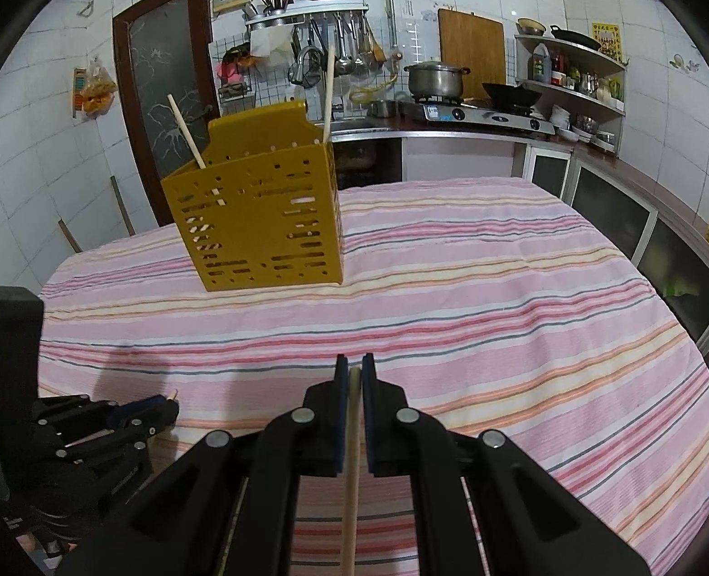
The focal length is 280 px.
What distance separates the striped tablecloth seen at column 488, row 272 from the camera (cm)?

25.0 cm

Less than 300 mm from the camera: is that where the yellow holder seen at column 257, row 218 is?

yep

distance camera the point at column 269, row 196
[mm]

209 mm

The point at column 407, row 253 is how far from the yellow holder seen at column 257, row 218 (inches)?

6.0 in

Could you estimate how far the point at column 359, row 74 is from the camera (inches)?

42.9 in

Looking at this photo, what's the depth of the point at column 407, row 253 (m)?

0.282 m

